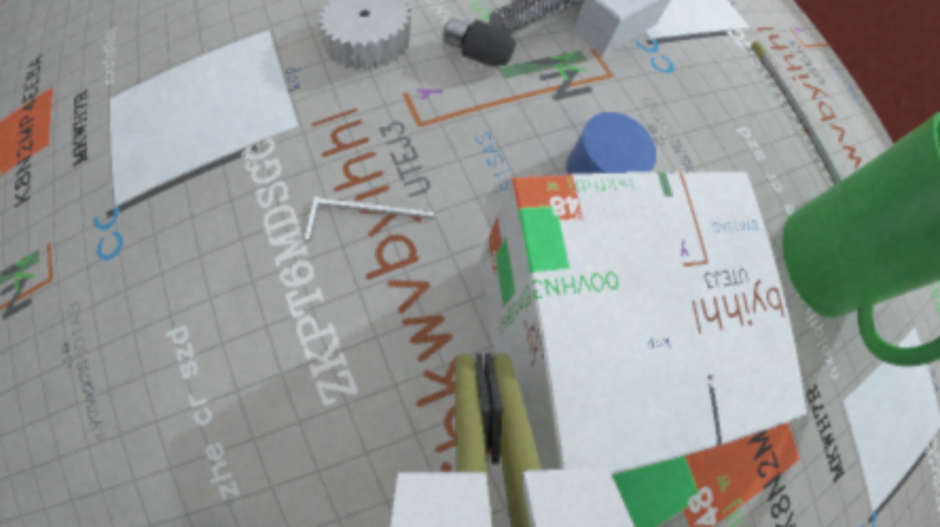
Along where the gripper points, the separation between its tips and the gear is 116 millimeters.
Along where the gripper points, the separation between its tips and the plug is 117 millimeters.
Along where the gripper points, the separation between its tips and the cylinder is 78 millimeters.
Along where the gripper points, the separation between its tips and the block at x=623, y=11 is 121 millimeters.
